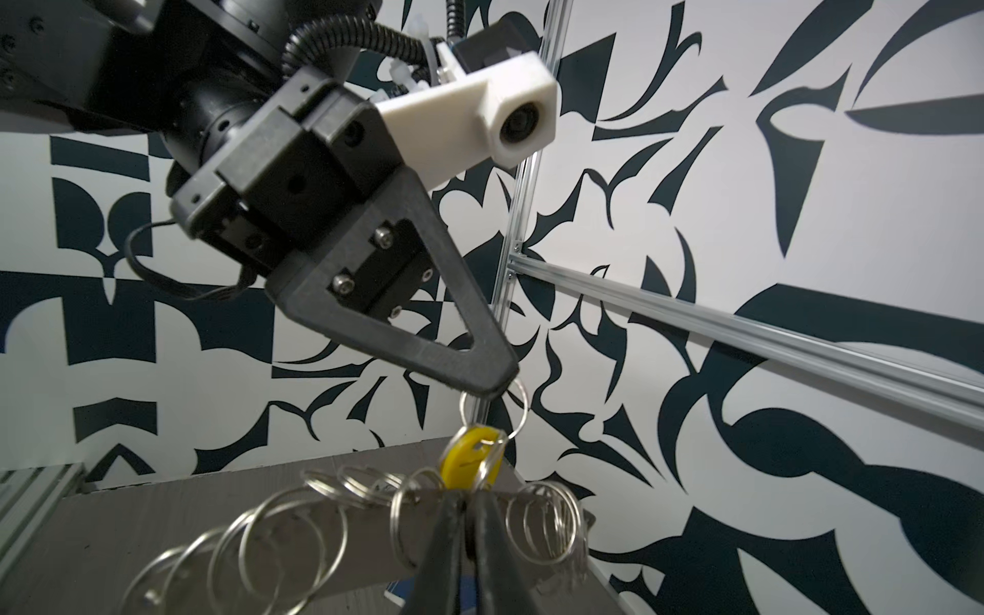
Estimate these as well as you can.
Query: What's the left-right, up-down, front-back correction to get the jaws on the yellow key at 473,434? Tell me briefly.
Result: 0.002 meters right, 0.002 meters up and 0.023 meters forward to reach the yellow key at 473,434.
